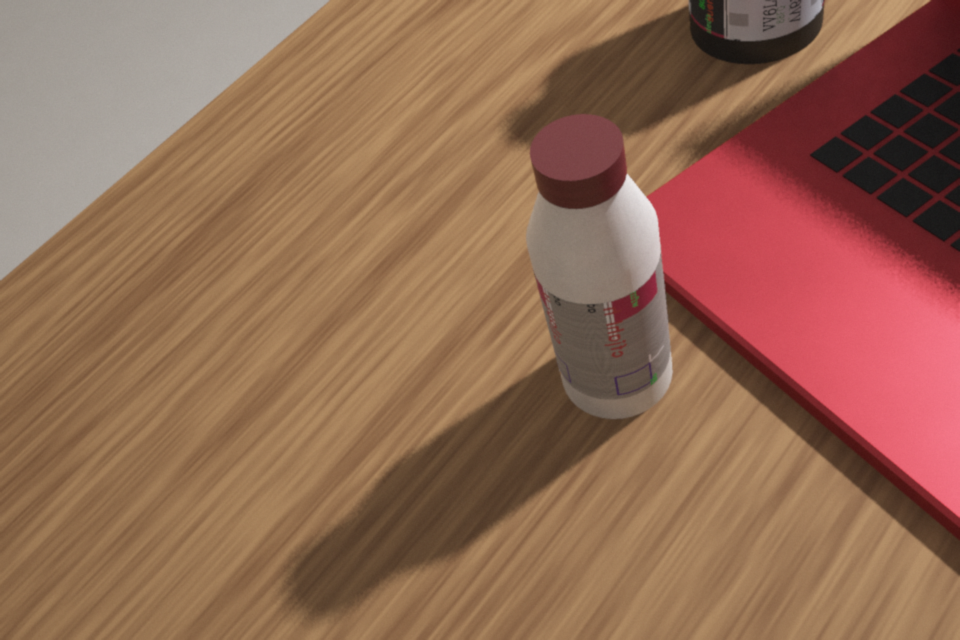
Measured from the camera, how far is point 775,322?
399mm

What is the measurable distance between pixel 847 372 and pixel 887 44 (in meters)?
0.194

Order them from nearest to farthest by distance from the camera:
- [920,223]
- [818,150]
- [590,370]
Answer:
[590,370], [920,223], [818,150]

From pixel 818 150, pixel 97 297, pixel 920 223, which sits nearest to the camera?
pixel 920 223

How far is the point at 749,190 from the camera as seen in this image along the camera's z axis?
1.456 feet

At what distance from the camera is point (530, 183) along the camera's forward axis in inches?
19.38

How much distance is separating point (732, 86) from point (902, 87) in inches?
3.19

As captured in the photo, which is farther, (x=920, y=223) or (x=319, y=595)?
(x=920, y=223)

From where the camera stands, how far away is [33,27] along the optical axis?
219.7 centimetres

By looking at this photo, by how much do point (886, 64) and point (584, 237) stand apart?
0.240m

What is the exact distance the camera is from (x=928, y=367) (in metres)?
0.373

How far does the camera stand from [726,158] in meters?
0.458

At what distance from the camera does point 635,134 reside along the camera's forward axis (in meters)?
0.497

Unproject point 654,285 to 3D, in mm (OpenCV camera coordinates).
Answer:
(62, -12, 350)

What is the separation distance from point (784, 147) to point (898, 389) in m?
0.136

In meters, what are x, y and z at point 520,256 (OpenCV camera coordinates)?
(0.019, -0.030, 0.465)

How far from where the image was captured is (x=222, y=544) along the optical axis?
15.96 inches

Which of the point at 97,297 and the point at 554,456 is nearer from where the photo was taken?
the point at 554,456

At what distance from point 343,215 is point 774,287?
0.719 ft

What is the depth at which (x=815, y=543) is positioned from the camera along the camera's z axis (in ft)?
1.163

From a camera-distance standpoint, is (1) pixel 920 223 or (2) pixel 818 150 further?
(2) pixel 818 150

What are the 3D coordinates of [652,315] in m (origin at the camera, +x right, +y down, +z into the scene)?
(0.063, -0.002, 0.359)

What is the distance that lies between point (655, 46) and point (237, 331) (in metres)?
0.268
